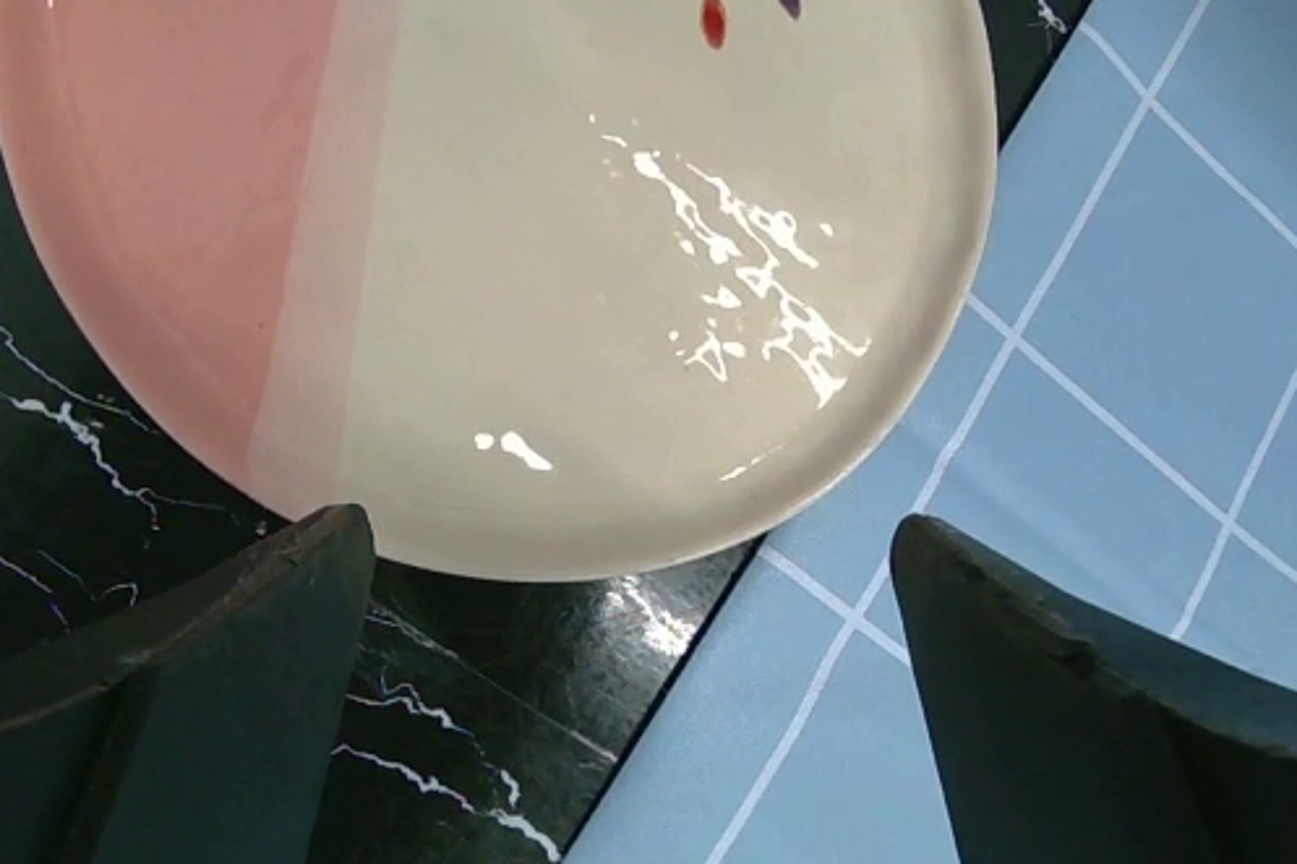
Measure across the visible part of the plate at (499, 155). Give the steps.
True size ~ 20.6 cm
Opposite edges: (11, 178), (992, 178)
Size in the image = 992 - 11 = 981 px
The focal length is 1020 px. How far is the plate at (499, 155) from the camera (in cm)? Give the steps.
Depth = focal length * true size / size in the image = 1020 * 20.6 / 981 = 21.4 cm
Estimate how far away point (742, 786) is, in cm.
22.3
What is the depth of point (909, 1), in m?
0.242
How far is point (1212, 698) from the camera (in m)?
0.083
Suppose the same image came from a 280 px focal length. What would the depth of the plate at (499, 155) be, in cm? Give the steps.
Depth = focal length * true size / size in the image = 280 * 20.6 / 981 = 5.9 cm
